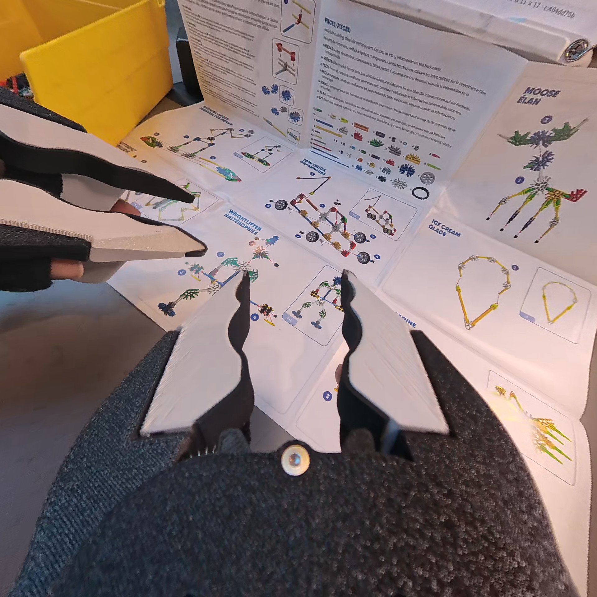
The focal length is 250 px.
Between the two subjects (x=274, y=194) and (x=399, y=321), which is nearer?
(x=399, y=321)

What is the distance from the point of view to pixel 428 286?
251 mm

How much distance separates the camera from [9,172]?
13.4cm

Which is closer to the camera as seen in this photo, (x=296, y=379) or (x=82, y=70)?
(x=296, y=379)

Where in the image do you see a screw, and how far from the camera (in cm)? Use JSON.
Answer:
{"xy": [577, 50], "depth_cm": 17.3}

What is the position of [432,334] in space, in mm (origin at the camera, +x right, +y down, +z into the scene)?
(119, 32, 222)

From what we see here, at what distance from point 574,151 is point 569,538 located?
0.947 feet

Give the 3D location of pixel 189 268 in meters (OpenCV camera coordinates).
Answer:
(-0.098, -0.027, 0.226)

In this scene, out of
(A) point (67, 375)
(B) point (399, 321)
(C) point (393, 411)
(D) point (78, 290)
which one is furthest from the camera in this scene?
(D) point (78, 290)

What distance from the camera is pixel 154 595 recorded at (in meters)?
0.036

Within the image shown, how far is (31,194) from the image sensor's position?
0.111m

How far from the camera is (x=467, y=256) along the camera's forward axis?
275 millimetres

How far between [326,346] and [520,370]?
16.8 cm

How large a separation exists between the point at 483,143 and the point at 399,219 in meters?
0.099

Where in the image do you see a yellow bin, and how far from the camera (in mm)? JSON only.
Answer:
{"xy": [97, 67], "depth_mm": 249}

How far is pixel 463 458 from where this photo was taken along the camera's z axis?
56 mm

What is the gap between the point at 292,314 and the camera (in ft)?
0.709

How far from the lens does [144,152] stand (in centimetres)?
30.5

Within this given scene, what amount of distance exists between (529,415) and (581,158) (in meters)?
0.221
